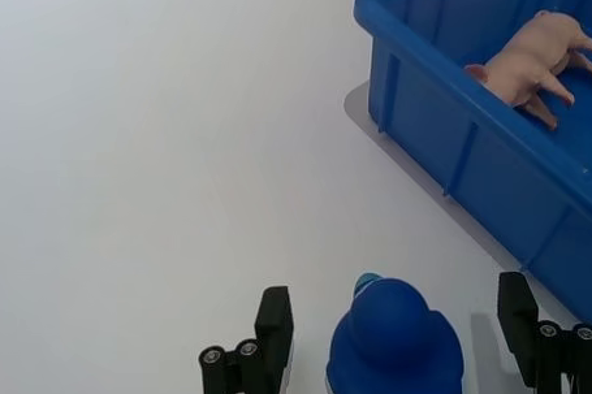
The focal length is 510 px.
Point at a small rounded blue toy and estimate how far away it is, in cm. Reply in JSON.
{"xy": [394, 351], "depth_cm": 15.1}
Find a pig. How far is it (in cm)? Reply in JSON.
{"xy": [544, 47], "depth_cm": 26.0}
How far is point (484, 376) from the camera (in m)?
0.186
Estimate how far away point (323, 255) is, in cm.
21.1
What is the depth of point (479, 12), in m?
0.269
